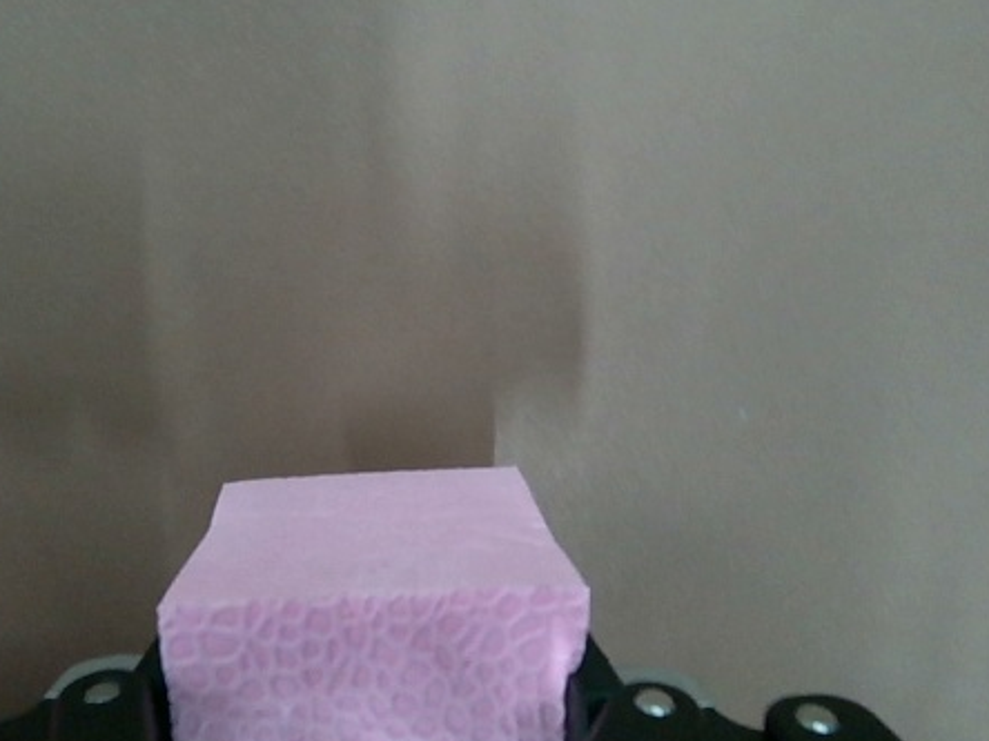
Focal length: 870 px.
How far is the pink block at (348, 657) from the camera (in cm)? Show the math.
True size ≈ 5.9 cm
Opposite edges: (163, 657), (580, 657)
Size in pixels = 580 - 163 = 417 px
Depth = focal length × true size / size in pixels = 870 × 5.9 / 417 = 12.3 cm
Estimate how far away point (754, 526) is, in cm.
20.3
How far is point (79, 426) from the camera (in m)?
0.188
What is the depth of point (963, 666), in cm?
21.5
